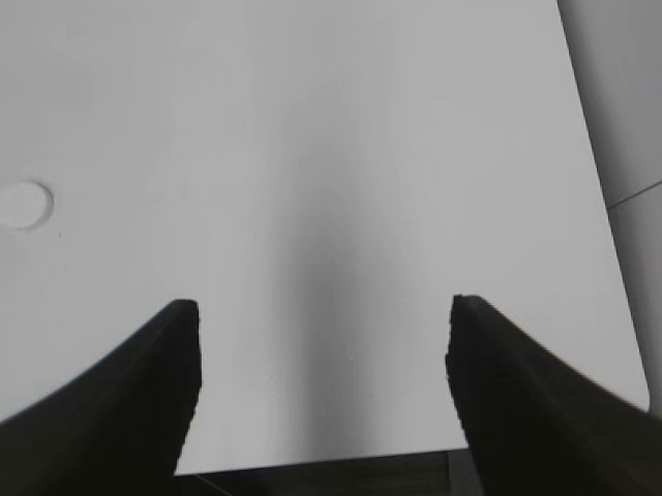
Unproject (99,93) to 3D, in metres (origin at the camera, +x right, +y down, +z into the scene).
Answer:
(-0.200, -0.116, 0.438)

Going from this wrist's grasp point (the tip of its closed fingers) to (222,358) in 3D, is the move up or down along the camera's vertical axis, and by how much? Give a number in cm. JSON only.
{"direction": "down", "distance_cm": 7.3}

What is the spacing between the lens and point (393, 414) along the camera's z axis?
0.386 m

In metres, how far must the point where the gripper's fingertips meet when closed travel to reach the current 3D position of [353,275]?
0.290

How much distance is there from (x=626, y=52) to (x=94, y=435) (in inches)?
19.54

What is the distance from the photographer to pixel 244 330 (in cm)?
39.4

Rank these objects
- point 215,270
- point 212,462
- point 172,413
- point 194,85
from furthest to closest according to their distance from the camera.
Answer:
point 194,85
point 215,270
point 212,462
point 172,413

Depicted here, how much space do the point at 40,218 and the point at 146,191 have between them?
0.081m

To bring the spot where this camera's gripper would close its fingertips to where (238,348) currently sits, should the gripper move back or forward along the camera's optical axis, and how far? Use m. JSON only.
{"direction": "forward", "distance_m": 0.269}

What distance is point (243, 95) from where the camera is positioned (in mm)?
446

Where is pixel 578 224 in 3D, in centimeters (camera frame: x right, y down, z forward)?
(20.8, -0.4, 43.3)

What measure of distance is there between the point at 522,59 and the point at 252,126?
10.07 inches

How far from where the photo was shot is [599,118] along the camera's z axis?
18.72 inches

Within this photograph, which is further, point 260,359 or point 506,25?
point 506,25

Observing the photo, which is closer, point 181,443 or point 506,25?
point 181,443

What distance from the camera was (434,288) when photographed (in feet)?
1.351

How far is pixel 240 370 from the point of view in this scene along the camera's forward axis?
0.387 m

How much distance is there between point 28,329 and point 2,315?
23 mm

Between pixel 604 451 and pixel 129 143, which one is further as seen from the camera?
pixel 129 143

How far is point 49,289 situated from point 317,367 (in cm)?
21.4

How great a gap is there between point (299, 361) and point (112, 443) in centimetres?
32.5

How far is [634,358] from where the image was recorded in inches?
16.05

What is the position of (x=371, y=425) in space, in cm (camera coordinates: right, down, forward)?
(2.9, 14.7, 38.3)

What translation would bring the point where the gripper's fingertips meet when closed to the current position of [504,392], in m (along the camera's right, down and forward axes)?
(0.032, 0.004, -0.030)

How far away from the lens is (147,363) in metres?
0.088

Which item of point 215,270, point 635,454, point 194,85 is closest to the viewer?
point 635,454

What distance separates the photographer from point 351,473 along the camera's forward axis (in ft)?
3.409
